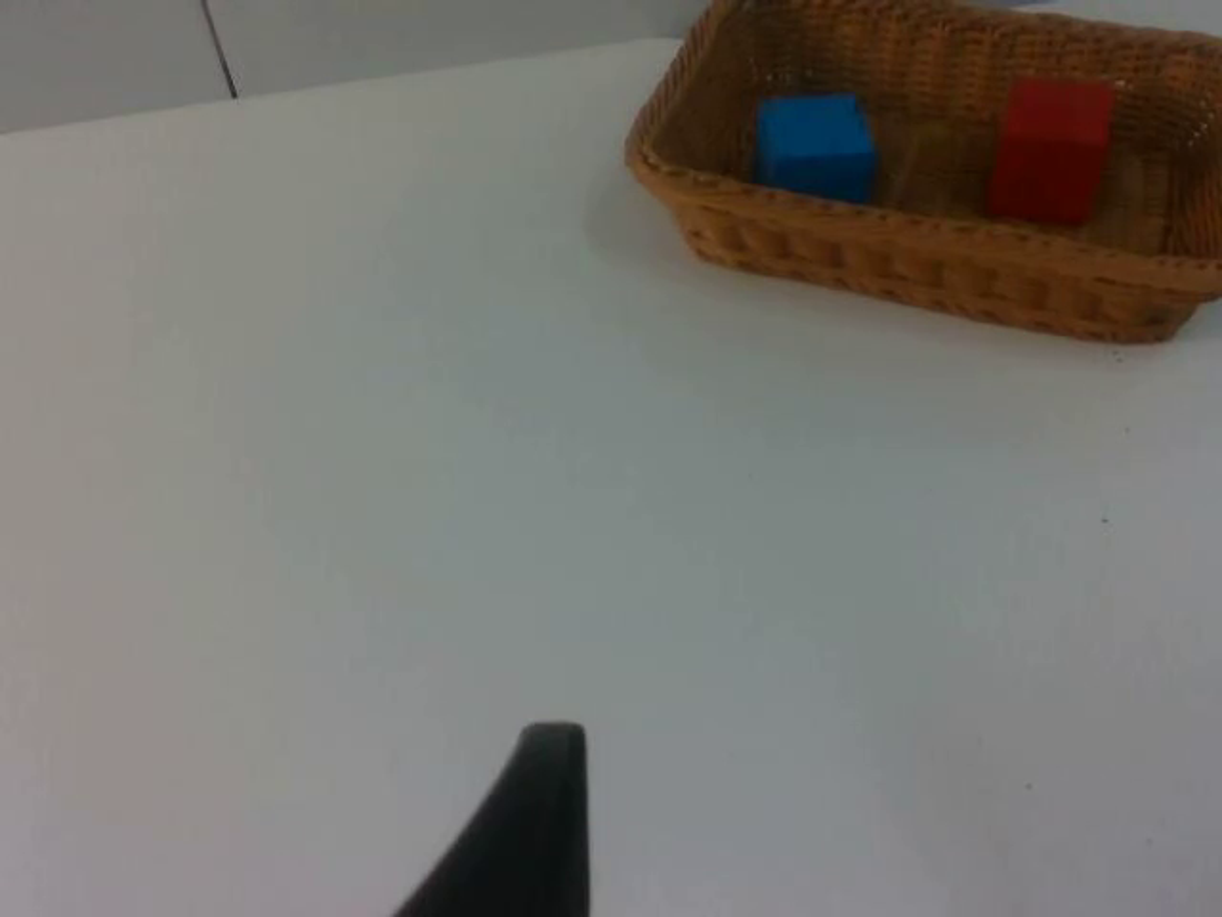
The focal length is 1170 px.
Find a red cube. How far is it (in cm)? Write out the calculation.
Pixel: (1054, 138)
Edges: (1040, 220), (1063, 80)
Size in the image = √((1063 − 1040)² + (220 − 80)²) = 142 px
True size ≈ 6.7 cm
Depth = focal length × true size / size in the image = 1170 × 6.7 / 142 = 55.2 cm
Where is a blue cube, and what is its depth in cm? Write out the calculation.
Pixel: (812, 138)
Edges: (757, 149), (873, 149)
Size in the image = 873 − 757 = 116 px
True size ≈ 5.5 cm
Depth = focal length × true size / size in the image = 1170 × 5.5 / 116 = 55.5 cm
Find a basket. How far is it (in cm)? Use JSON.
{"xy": [930, 67], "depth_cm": 64.3}
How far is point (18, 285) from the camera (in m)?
0.614
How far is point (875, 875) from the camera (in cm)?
39.8
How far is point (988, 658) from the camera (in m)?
0.450
